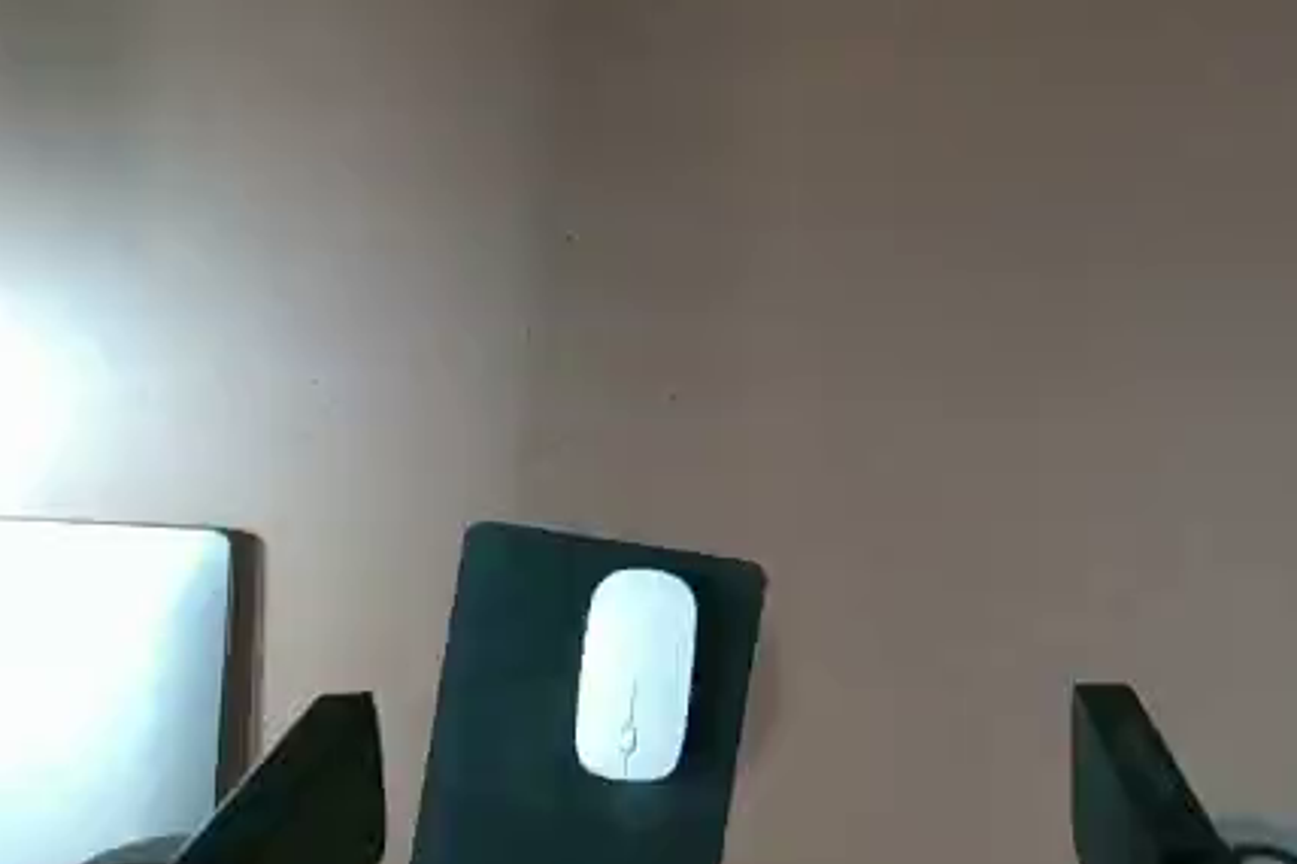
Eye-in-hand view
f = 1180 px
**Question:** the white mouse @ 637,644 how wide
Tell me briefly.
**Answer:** Looks like 2.3 inches.

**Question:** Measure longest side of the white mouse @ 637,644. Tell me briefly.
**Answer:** Estimated 4.4 inches.

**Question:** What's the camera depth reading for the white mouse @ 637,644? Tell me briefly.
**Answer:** Depth: 24.3 inches.

